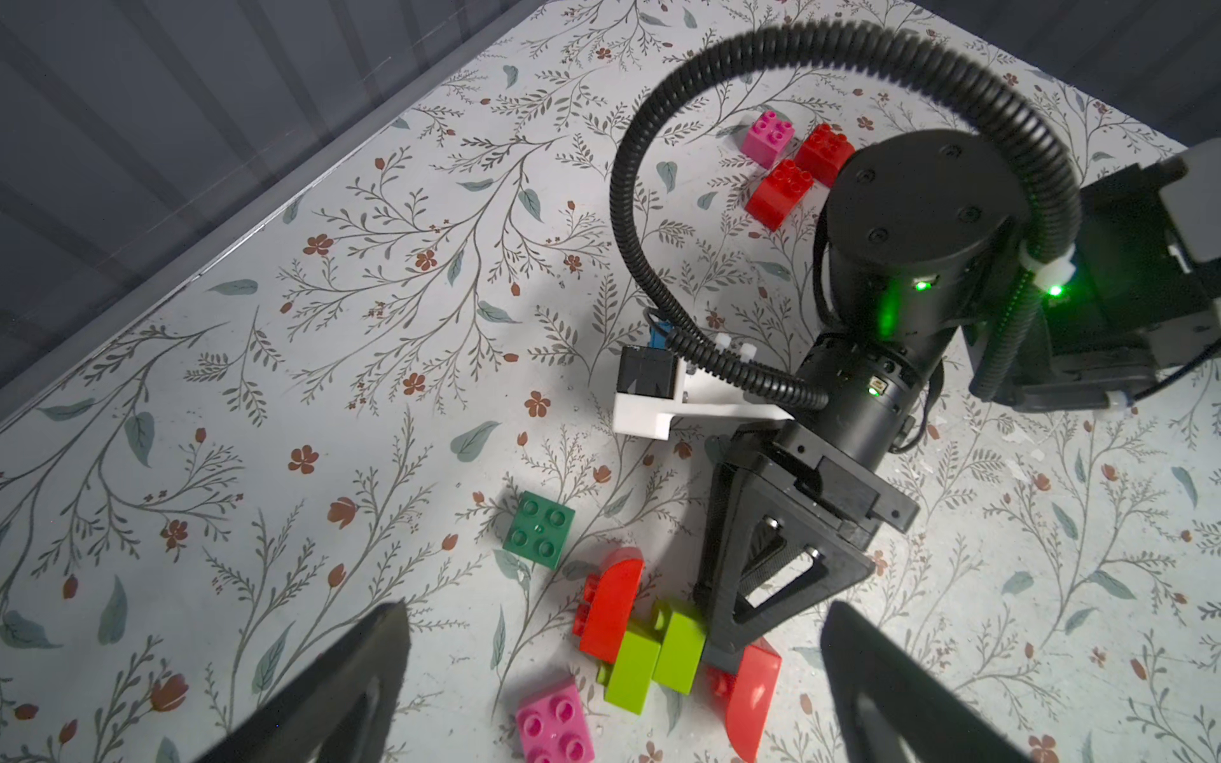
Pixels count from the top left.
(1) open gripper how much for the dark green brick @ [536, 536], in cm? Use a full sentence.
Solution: Measured across, the dark green brick @ [536, 536] comes to 3 centimetres.
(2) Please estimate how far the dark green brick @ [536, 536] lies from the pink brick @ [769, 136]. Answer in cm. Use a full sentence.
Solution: A straight line from the dark green brick @ [536, 536] to the pink brick @ [769, 136] would be 35 centimetres long.
